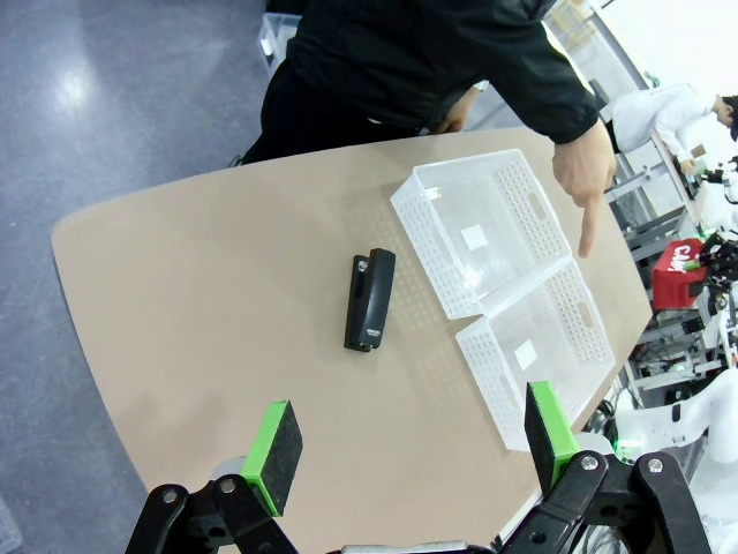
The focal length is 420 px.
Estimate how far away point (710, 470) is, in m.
2.247
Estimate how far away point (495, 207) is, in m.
0.710
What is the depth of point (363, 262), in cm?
51.0
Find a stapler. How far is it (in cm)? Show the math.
Position in the image: (370, 299)
Opposite edges: (364, 350), (375, 248)
Span in the image = √((375 - 364)² + (350 - 248)²) = 103 px
Actual span ≈ 11.6 cm
Depth = focal length · actual span / span in the image = 420 · 11.6 / 103 = 47.3 cm
